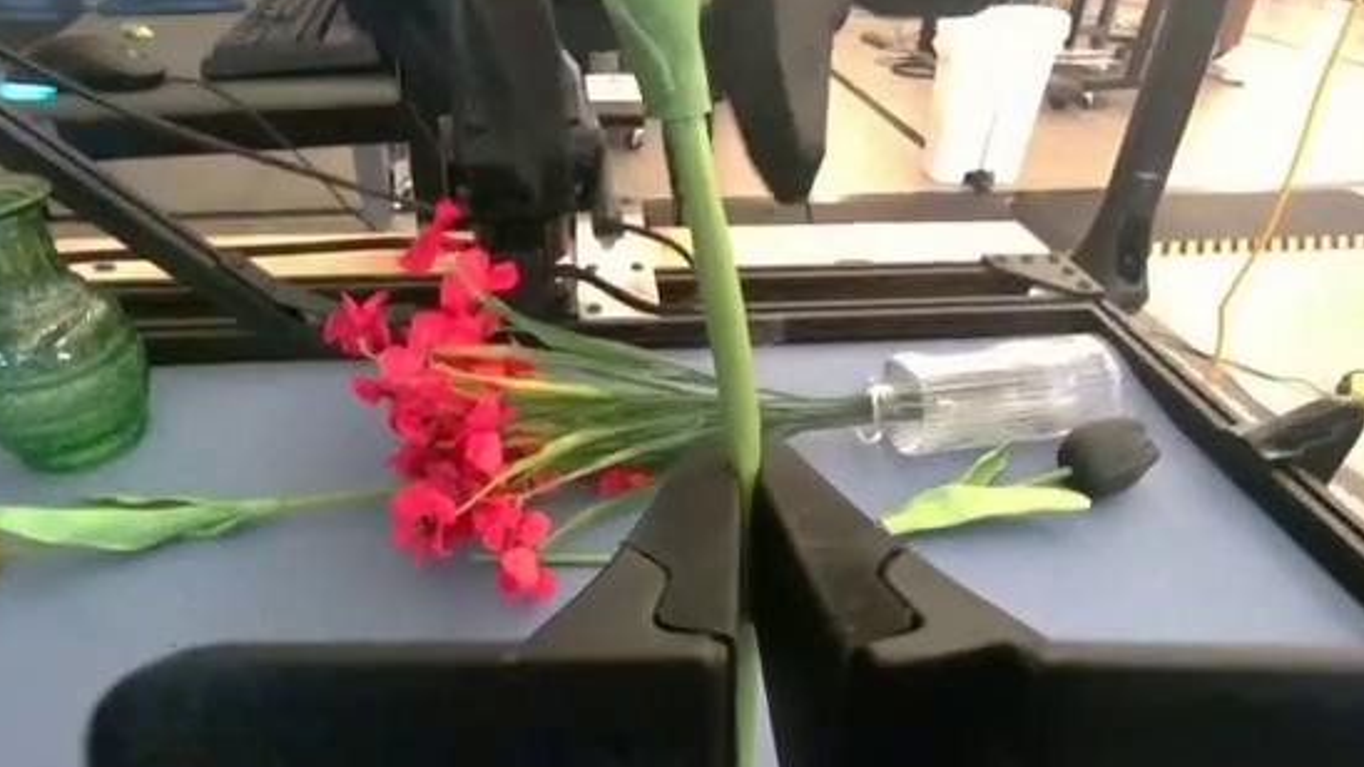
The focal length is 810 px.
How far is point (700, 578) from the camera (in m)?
0.068
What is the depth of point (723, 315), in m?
0.096
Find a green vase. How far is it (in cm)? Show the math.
Position in the image: (48, 352)
Edge pixels: (1, 175), (77, 470)
Apparent size = sqrt((77 - 1)**2 + (470 - 175)**2) = 305 px
Actual size ~ 13.9 cm
Distance from the camera = focal length * actual size / apparent size = 810 * 13.9 / 305 = 36.9 cm
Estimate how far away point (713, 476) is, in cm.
9.2
